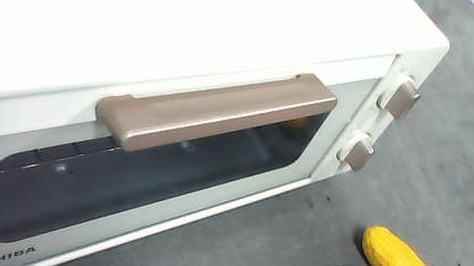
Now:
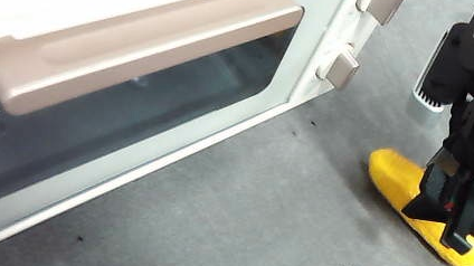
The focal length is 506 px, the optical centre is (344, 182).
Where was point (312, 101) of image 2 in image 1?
[329, 179]
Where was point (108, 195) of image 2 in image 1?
[148, 238]
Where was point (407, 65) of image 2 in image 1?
[415, 159]
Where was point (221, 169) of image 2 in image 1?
[245, 229]
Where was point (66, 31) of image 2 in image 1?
[169, 97]
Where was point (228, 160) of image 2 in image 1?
[252, 222]
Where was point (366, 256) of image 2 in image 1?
out of view
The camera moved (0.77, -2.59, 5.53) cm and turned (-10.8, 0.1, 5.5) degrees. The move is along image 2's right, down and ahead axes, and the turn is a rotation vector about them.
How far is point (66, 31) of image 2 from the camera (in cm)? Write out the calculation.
Same point in image 1: (169, 97)
Lens distortion: small
With the camera's turn undone = (169, 97) rotated by (10.8, -0.1, -5.5) degrees = (147, 13)
Disparity in x = 147 − 66 = 81 px
Pixels from centre = 147 − 344 = -197 px
Depth = (focal length × move right − pixels from centre × move ahead) ÷ disparity = (506 × 0.77 − (-197) × 5.53) ÷ 81 = (389.62 − (-1089.41)) ÷ 81 = 1479.03 ÷ 81 = 18.3 cm
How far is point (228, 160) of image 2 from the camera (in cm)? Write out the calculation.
Same point in image 1: (252, 222)
Lens distortion: small
With the camera's turn undone = (252, 222) rotated by (10.8, -0.1, -5.5) degrees = (251, 135)
Disparity in y = 135 − 160 = -25 px
Pixels from centre = 135 − 182 = -47 px
Depth = (focal length × move down − pixels from centre × move ahead) ÷ disparity = (506 × (-2.59) − (-47) × 5.53) ÷ (-25) = (-1310.54 − (-259.91)) ÷ (-25) = -1050.63 ÷ (-25) = 42.0 cm
